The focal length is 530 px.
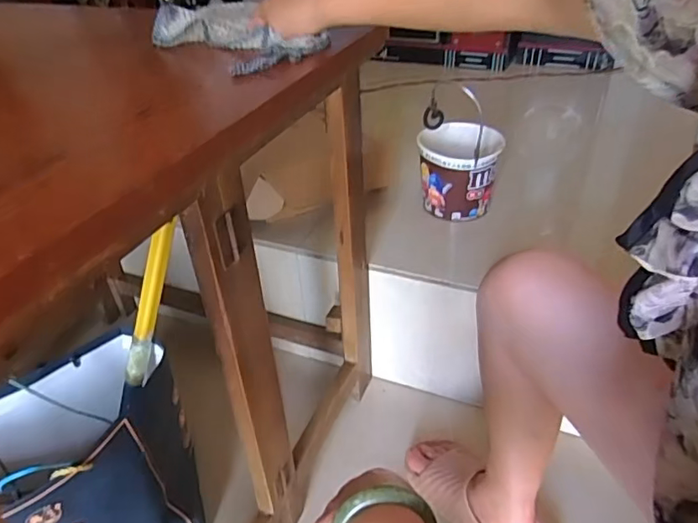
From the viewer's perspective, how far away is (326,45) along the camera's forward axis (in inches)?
21.53

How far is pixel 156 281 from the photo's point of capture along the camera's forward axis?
2.070ft

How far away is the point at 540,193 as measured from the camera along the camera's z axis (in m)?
1.739

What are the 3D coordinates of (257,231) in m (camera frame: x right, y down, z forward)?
(-0.157, -0.051, 0.901)

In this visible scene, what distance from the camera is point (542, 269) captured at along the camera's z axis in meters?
0.525

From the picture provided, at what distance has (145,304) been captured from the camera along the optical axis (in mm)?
634

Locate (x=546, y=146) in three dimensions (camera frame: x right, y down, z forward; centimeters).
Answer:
(62.0, -36.2, 165.7)

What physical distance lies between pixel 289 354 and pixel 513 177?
104.1cm

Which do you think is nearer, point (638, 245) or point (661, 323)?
point (638, 245)

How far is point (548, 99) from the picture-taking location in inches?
61.58

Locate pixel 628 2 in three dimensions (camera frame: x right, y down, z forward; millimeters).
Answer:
(154, -143, 291)

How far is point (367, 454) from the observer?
0.869 metres

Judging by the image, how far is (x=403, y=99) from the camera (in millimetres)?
1513

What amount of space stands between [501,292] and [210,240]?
11.46 inches

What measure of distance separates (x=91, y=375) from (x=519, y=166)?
4.685ft

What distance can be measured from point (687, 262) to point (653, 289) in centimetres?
2.9

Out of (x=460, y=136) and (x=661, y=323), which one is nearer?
(x=661, y=323)

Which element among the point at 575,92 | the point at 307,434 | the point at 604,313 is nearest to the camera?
the point at 604,313

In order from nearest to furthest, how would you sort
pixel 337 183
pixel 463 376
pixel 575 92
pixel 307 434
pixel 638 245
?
pixel 638 245 → pixel 337 183 → pixel 307 434 → pixel 463 376 → pixel 575 92

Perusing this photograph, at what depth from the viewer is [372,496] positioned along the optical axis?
0.341 meters

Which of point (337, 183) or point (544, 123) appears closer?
point (337, 183)

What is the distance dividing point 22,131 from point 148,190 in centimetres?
72.8

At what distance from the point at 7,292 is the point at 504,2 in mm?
380
